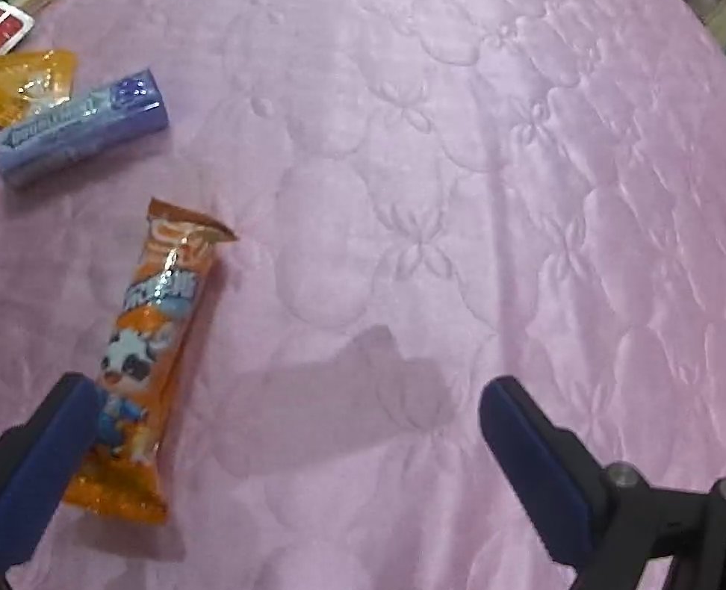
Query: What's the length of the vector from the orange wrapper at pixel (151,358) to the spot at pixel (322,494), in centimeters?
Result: 7.1 centimeters.
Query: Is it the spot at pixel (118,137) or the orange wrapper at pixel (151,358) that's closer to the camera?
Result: The orange wrapper at pixel (151,358).
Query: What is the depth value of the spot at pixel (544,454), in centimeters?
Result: 8.3 centimeters.
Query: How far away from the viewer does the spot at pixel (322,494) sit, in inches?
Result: 5.6 inches.
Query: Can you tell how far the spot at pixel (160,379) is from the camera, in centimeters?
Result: 12.2 centimeters.
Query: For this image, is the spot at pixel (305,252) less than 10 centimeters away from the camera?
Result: No.
